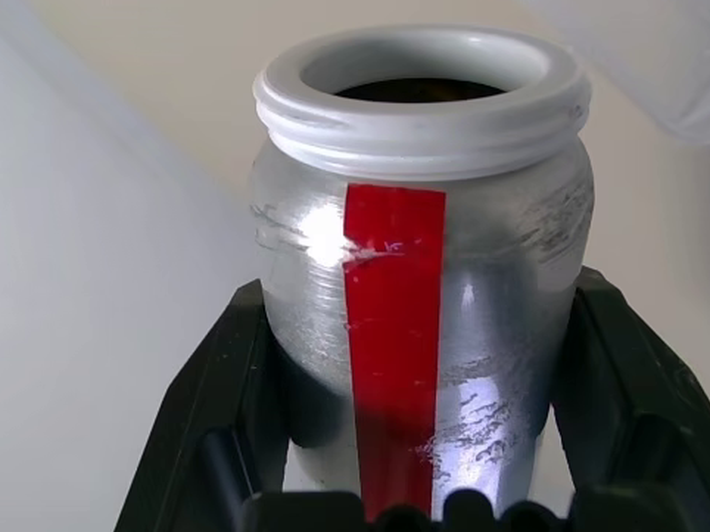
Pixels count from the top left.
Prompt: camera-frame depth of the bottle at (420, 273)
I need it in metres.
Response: 0.070m

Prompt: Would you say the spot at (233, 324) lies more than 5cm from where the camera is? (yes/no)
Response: yes

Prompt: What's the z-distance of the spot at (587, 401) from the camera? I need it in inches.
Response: 3.4in

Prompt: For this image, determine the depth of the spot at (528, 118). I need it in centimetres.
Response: 6.6cm

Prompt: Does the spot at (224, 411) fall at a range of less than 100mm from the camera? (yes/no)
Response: yes

